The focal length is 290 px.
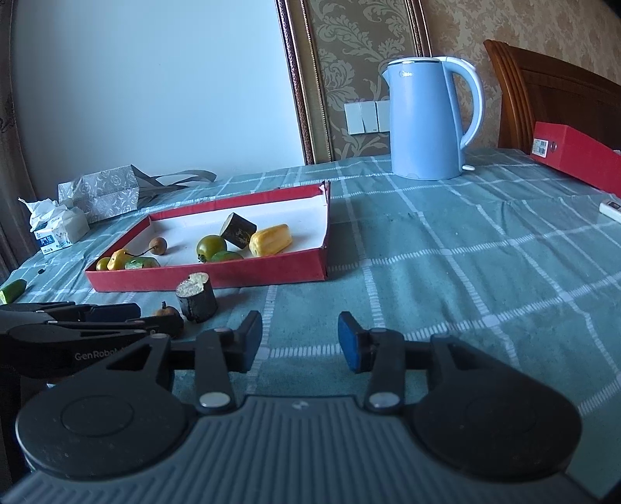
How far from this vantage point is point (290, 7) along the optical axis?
22.82 inches

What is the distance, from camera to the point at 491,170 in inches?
18.95

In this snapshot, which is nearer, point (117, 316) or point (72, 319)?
point (72, 319)

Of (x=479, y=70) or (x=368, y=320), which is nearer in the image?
(x=368, y=320)

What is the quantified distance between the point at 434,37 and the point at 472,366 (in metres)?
0.944

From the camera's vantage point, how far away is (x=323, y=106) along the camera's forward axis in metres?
0.712

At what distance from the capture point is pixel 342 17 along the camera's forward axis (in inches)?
23.47

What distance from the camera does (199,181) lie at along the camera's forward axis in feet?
2.425

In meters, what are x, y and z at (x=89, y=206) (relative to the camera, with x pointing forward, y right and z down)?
(0.611, -0.551, -0.105)

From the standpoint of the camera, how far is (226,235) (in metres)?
0.328

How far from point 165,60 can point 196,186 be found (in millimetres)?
454

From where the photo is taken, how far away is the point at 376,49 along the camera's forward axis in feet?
2.086

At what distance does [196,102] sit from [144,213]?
38.9 cm

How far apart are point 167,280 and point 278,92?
2.124 feet

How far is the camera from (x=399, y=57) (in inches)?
25.26

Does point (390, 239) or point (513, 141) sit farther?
point (513, 141)

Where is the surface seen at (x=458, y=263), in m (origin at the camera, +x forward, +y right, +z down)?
(0.253, 0.156, 0.017)

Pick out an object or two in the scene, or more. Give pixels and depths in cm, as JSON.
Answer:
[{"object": "tissue pack", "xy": [58, 225], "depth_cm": 49.9}, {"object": "tray", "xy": [217, 277], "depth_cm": 27.2}]
